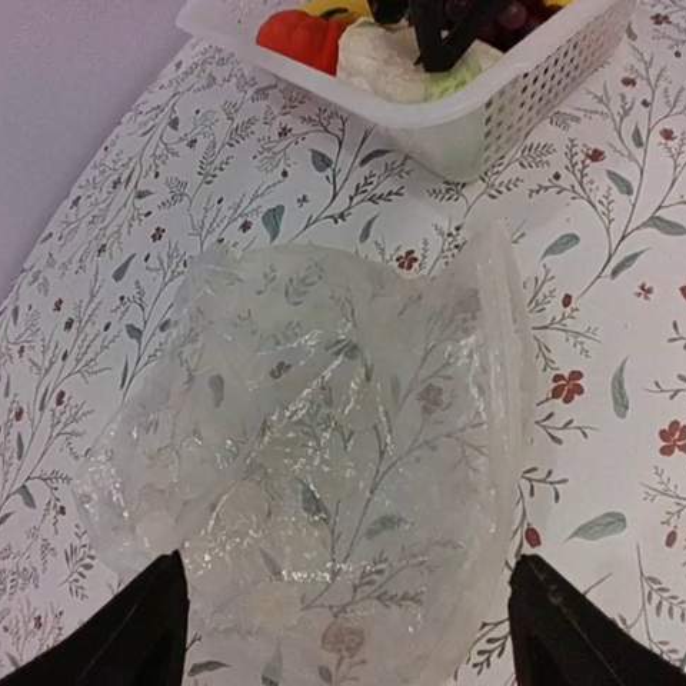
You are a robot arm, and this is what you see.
Where is the white basket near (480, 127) left-right relative to the gripper fingers, and how far? Tell me briefly.
69 millimeters right, roughly.

would 500 millimeters of forward travel leave the gripper short of the white basket
No.

From the gripper's perspective, how far above or below its aim is the white basket? Tell me briefly.
Roughly 85 millimeters up.

